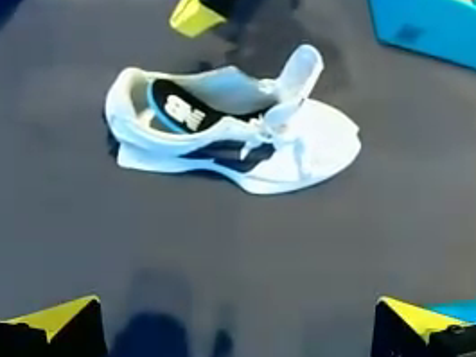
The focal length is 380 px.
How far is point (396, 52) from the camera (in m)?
0.561
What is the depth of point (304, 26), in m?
0.540
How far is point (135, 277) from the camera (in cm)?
38.7
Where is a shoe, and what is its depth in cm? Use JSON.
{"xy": [248, 130], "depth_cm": 36.2}
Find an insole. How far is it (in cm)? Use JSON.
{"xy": [182, 110], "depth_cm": 37.5}
